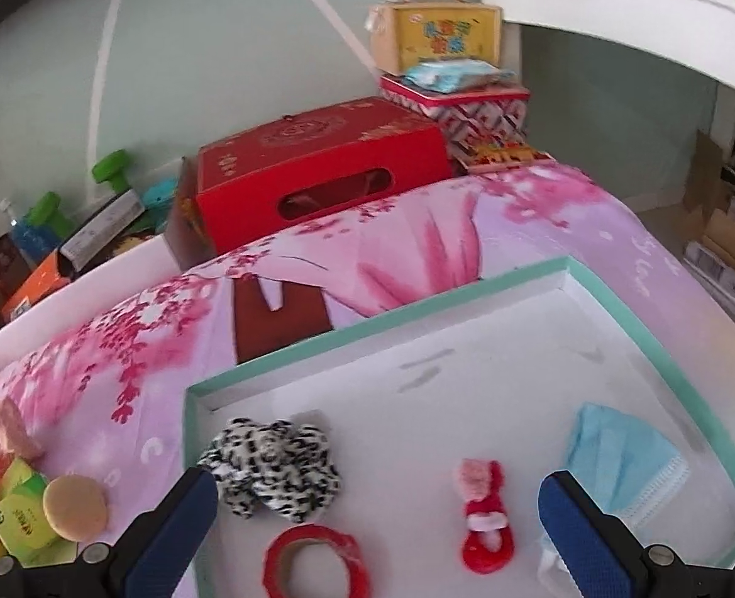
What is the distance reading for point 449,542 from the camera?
0.538ft

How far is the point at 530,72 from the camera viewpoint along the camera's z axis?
0.729 m

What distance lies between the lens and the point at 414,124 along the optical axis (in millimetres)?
502

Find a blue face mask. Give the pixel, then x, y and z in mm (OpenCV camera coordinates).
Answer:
[624, 463], at (128, 76, 148)

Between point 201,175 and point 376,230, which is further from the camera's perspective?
point 201,175

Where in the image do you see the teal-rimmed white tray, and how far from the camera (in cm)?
(651,340), 19.9 cm

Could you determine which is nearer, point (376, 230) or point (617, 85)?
point (376, 230)

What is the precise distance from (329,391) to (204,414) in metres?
0.090

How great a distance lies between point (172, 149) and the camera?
0.601 meters

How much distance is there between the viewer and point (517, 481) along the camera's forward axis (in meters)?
0.181

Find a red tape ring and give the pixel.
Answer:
[317, 579]

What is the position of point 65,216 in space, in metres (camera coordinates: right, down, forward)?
(-0.578, -0.187, 0.570)

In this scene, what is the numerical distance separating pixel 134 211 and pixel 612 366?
1.962 ft

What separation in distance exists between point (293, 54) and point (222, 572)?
720 millimetres

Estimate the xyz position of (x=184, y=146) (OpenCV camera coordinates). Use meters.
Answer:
(-0.326, -0.285, 0.608)

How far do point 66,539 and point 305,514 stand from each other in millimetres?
205

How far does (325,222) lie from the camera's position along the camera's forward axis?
0.407 m

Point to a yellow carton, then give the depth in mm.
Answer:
(434, 35), 533 mm

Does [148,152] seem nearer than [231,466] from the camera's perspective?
No

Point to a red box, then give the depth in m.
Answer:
(317, 177), 0.471 m

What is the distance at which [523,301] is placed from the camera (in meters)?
0.272

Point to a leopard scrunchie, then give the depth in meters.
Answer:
(274,478), 0.163 meters

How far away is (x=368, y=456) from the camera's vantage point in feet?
0.682
